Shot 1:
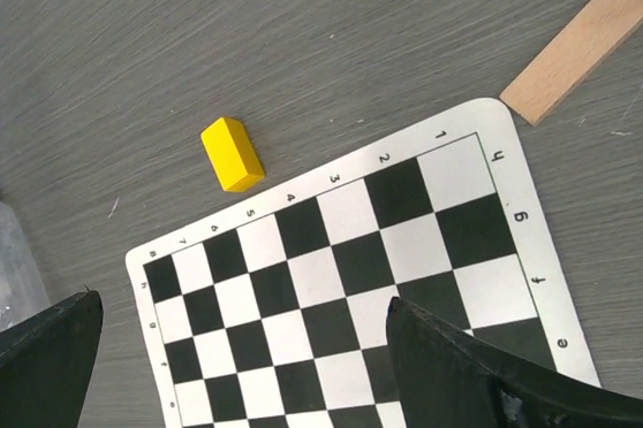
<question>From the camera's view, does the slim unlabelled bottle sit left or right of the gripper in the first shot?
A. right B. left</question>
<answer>B. left</answer>
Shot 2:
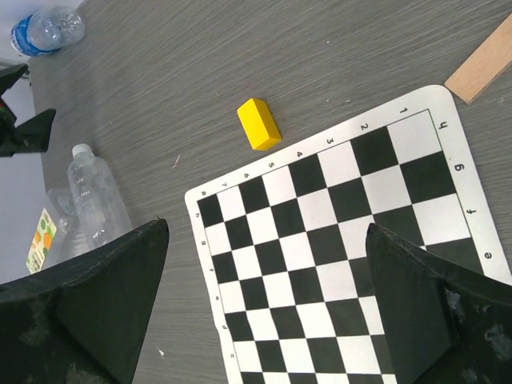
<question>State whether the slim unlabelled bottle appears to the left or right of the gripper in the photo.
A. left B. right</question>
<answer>A. left</answer>
